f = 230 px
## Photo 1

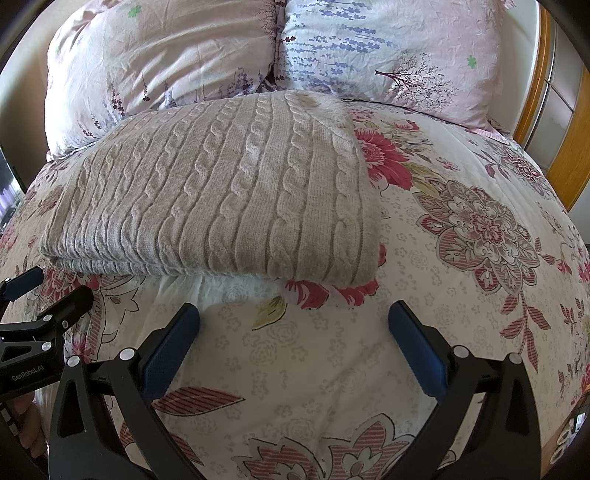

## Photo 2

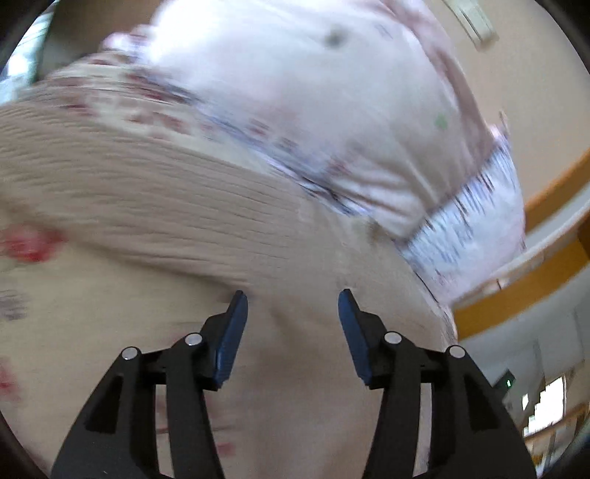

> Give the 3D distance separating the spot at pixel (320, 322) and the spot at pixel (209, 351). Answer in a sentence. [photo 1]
Between the spot at pixel (320, 322) and the spot at pixel (209, 351), the distance is 0.057 metres.
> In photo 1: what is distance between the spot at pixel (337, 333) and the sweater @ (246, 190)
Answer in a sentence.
distance from the spot at pixel (337, 333) to the sweater @ (246, 190) is roughly 0.083 metres
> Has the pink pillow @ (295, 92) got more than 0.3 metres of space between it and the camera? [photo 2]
nope
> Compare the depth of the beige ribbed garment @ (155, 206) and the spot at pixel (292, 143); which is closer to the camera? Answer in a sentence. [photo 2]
Of the spot at pixel (292, 143) and the beige ribbed garment @ (155, 206), the one nearer the lens is the beige ribbed garment @ (155, 206).
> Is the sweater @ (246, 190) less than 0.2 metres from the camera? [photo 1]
yep
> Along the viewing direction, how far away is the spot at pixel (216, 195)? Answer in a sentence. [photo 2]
The camera's distance to the spot at pixel (216, 195) comes out to 0.191 metres.
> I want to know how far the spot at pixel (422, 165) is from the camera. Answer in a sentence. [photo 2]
The depth of the spot at pixel (422, 165) is 0.263 metres.
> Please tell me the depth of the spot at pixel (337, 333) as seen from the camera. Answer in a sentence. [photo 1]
Seen from the camera, the spot at pixel (337, 333) lies at a depth of 0.102 metres.
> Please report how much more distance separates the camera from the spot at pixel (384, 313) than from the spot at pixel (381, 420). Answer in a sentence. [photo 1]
From the viewpoint, the spot at pixel (384, 313) is farther than the spot at pixel (381, 420) by approximately 0.033 metres.
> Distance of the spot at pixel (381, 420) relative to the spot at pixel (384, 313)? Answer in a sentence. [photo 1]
The distance of the spot at pixel (384, 313) from the spot at pixel (381, 420) is about 0.056 metres.
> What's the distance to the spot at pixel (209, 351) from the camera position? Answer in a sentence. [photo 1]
The camera's distance to the spot at pixel (209, 351) comes out to 0.095 metres.
